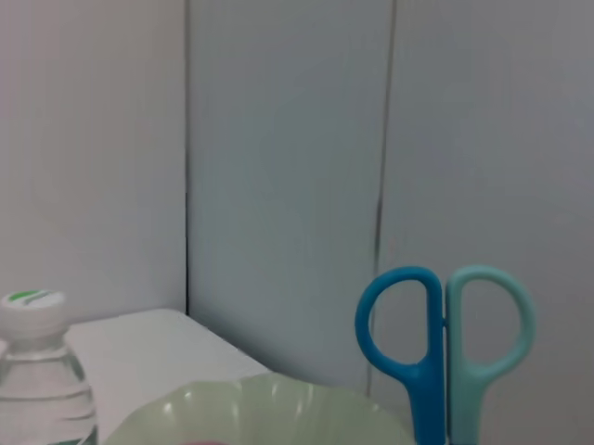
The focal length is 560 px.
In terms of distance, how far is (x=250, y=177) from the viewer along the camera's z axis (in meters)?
0.666

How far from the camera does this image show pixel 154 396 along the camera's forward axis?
561 mm

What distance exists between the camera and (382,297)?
497mm

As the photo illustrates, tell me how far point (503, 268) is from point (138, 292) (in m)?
0.547

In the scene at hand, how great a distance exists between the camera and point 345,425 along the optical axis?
1.468ft

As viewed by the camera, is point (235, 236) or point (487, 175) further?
point (235, 236)

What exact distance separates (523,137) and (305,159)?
244 mm

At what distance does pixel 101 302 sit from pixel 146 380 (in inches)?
8.16

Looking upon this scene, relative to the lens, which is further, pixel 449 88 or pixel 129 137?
pixel 129 137

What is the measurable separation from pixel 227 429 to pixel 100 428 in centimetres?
12.3

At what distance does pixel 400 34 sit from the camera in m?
0.456

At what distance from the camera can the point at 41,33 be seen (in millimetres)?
655

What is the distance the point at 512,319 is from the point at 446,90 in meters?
0.173

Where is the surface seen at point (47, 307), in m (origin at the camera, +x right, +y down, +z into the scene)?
(-0.131, 0.043, 0.291)

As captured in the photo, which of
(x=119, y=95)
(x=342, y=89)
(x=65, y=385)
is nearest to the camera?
(x=65, y=385)

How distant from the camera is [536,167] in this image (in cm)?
37.0

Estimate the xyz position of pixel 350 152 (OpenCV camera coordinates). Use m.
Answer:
(0.043, -0.066, 0.517)

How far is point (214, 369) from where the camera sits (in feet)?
2.053

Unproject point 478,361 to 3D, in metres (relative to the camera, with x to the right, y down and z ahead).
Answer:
(0.130, 0.102, 0.421)

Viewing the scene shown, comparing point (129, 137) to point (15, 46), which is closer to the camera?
point (15, 46)

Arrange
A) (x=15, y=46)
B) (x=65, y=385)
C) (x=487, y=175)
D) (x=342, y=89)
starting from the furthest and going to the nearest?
(x=15, y=46), (x=342, y=89), (x=487, y=175), (x=65, y=385)

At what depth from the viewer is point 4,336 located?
11.63 inches

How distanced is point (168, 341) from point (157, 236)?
0.165m
